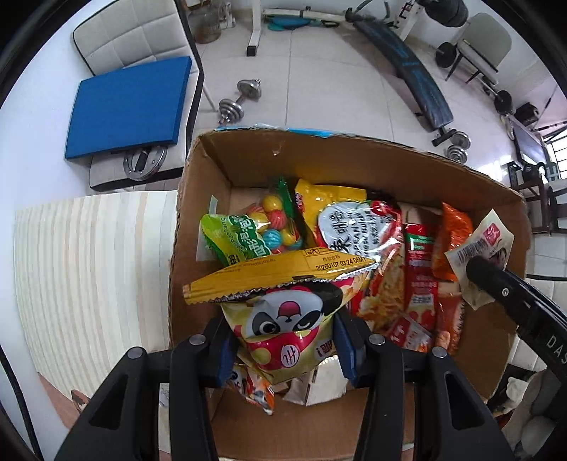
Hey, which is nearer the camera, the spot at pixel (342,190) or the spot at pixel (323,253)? spot at pixel (323,253)
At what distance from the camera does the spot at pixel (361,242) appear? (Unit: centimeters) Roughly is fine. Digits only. 17
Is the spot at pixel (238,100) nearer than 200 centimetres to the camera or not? Yes.
